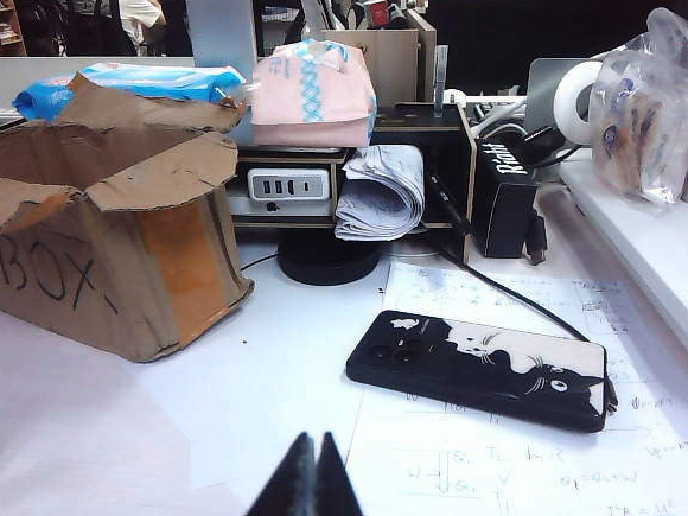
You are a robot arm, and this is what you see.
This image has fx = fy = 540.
Operator: How far forward is the box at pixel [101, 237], measured from the fingertips along where the gripper points? Answer in inches. Round it. Leave out the unit.
Robot: 9
Operator: Depth of the black phone from the viewer? Answer in inches. Round it. Leave out the unit.
Robot: 14
Operator: side-to-side offset of the box from fingertips
Answer in inches. Round it. Leave out the unit. Use signs: + is right.
Robot: -7
Operator: does the gripper need to shift left to line up with the black phone
Answer yes or no.
Robot: no
